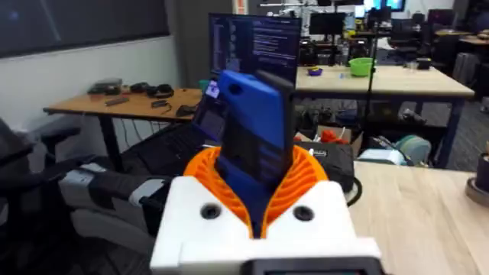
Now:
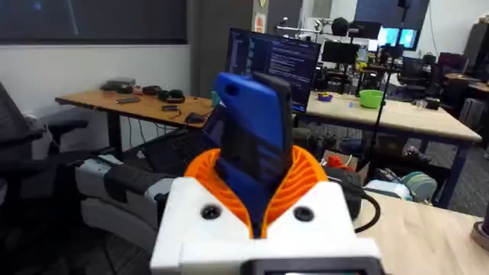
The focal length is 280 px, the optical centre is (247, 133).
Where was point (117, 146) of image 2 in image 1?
[112, 148]
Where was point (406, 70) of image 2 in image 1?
[396, 32]
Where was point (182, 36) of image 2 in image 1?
[164, 28]
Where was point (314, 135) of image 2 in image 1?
[309, 111]
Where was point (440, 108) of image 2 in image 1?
[432, 68]
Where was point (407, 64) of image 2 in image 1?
[396, 26]
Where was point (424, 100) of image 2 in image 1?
[414, 61]
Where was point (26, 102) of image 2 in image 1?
[15, 117]
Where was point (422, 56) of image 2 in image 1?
[410, 15]
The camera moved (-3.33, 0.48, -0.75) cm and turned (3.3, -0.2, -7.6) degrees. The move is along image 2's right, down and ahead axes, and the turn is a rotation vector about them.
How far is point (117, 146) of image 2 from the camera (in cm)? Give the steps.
Match in image 1: (112, 148)
Lens distortion: small
With the camera's turn undone = (112, 148) rotated by (-3.3, 0.2, 7.6) degrees = (111, 146)
Parallax in x = 111 - 117 = -6 px, too small to triangulate
Estimated depth ≈ 249.2 cm
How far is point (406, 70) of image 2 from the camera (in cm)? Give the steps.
Match in image 1: (396, 32)
Lens distortion: small
With the camera's turn undone = (396, 32) rotated by (-3.3, 0.2, 7.6) degrees = (406, 70)
Parallax in x = 406 - 406 = 0 px, too small to triangulate
Estimated depth ≈ 609.9 cm
